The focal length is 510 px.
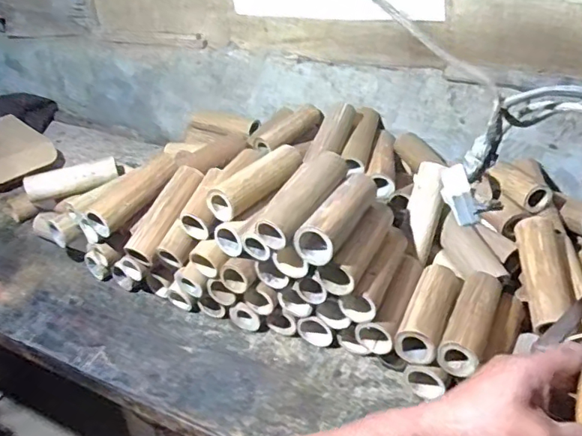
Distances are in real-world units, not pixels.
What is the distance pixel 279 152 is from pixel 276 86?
389 mm

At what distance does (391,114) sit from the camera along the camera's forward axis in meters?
1.090

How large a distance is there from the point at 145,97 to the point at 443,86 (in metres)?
0.783

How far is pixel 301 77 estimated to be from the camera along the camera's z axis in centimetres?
115.6

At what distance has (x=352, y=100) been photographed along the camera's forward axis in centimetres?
111.6

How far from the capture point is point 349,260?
2.320 ft

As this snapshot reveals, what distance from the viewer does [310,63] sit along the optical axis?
3.761ft

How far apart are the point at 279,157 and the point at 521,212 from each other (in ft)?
1.379

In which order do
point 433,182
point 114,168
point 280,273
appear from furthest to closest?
point 114,168
point 433,182
point 280,273

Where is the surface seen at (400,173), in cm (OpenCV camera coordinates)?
(22.2, -9.2, 107.0)

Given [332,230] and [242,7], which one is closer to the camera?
[332,230]

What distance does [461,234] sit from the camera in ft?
2.937

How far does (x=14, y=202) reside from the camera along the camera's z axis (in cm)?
110.8

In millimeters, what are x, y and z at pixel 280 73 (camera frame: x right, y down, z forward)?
(-25, -337, 1176)

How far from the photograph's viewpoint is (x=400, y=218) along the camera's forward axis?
2.994 ft

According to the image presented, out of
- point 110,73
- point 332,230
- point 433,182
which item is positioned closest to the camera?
point 332,230

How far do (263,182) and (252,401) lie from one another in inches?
12.51

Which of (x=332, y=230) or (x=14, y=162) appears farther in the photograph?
(x=14, y=162)

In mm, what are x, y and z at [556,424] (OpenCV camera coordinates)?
(178, 138, 372)

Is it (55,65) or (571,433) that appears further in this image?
(55,65)

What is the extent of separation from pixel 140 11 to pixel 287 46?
394mm

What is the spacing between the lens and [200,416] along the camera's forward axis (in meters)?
0.716

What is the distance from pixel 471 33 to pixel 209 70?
23.65 inches
